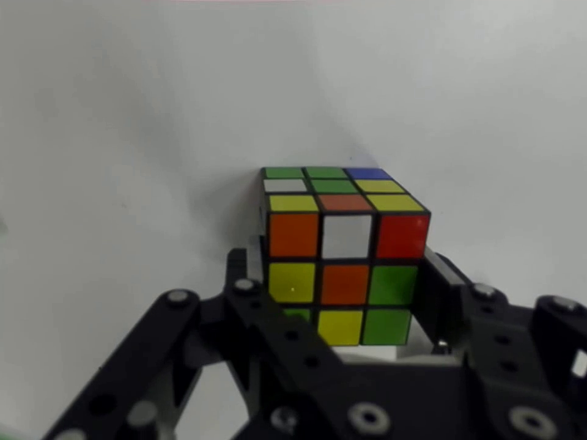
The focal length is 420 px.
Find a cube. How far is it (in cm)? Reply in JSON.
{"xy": [345, 220], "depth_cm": 14.0}
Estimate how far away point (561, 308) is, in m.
0.114
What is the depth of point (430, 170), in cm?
18.6
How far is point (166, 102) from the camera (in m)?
0.174
